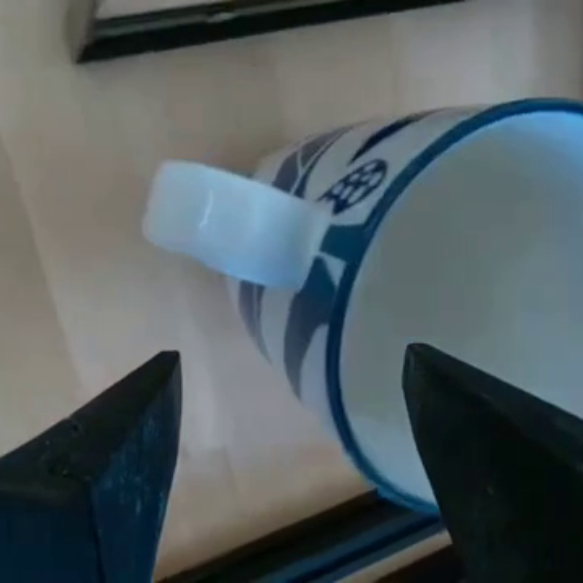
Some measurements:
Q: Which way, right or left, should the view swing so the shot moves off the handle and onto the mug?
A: Right.
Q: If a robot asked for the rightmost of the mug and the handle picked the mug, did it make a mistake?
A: No.
